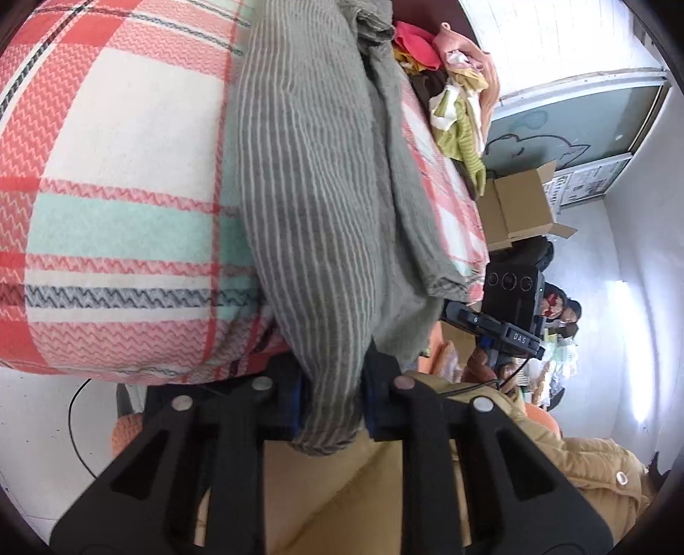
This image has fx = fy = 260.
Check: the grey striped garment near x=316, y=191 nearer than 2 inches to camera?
No

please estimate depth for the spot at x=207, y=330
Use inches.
It's about 3.8 inches away.

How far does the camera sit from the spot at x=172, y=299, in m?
0.083 meters, roughly.

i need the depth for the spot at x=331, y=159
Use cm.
Looks like 10.9 centimeters.

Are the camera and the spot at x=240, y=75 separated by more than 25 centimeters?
No

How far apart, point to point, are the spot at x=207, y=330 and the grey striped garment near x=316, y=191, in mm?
Roughly 70 millimeters.

